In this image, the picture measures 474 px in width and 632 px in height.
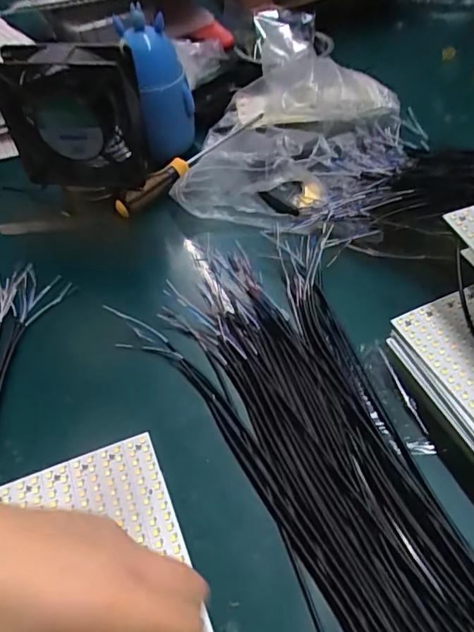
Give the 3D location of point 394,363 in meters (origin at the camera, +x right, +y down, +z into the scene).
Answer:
(0.112, 0.034, 0.356)

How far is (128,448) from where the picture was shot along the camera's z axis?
334 millimetres

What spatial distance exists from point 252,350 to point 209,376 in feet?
0.129

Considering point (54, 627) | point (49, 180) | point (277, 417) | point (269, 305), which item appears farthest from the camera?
point (49, 180)

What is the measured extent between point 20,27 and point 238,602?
2.337 ft

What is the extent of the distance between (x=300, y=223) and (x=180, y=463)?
25.1cm

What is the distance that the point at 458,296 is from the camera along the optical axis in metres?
0.361

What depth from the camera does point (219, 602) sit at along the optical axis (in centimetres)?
28.7

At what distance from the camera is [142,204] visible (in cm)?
50.5

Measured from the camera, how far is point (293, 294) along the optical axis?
1.399ft

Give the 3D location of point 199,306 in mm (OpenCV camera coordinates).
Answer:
(-31, -8, 413)

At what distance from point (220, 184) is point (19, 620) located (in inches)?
16.19

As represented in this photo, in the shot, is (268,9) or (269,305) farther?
(268,9)

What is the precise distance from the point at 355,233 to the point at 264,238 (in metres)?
0.084

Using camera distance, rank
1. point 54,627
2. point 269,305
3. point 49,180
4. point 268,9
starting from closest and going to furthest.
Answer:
point 54,627, point 269,305, point 49,180, point 268,9

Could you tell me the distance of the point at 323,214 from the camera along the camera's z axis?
0.461m

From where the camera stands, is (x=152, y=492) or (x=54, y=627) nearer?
(x=54, y=627)

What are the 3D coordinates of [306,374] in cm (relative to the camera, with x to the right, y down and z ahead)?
(5.1, 4.3, 36.7)

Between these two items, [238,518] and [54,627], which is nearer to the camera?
[54,627]

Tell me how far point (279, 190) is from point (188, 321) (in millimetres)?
185

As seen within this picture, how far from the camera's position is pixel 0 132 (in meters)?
0.593

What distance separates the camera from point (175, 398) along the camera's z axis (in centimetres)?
37.2

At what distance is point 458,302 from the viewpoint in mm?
359
